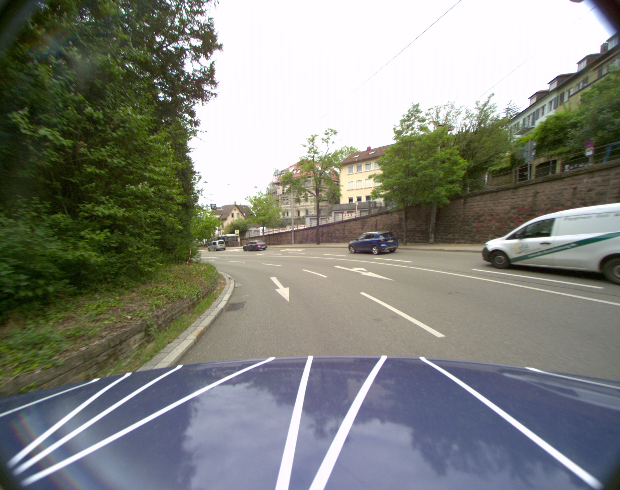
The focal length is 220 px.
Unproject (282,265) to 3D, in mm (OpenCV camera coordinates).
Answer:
(-2074, 1294, 15688)

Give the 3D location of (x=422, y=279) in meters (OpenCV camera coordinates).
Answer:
(3.77, 1.10, 7.41)

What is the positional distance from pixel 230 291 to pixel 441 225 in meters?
17.1

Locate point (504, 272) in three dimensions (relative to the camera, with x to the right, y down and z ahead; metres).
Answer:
(6.52, 0.84, 7.36)

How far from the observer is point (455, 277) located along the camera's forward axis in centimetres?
732

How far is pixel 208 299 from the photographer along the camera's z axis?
265 inches

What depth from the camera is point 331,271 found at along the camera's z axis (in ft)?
36.5

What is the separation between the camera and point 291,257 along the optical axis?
2019 cm

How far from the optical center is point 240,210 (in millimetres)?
77244

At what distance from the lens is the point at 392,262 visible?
1178 cm

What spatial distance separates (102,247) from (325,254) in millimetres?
16143

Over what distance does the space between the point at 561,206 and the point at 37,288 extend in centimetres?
1880

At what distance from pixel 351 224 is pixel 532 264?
21615 mm

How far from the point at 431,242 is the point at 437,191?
16.1 ft

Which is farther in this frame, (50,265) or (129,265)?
(129,265)

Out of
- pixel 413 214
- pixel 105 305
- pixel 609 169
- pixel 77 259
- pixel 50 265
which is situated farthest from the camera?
pixel 413 214

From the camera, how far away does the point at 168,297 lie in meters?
4.89

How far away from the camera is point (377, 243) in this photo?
14.6m

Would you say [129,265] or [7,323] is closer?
[7,323]

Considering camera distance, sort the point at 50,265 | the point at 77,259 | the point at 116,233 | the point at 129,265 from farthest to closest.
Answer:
the point at 116,233
the point at 129,265
the point at 77,259
the point at 50,265

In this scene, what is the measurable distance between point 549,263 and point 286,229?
132 feet

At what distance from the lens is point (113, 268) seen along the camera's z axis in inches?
169

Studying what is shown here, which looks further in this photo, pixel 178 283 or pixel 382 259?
pixel 382 259
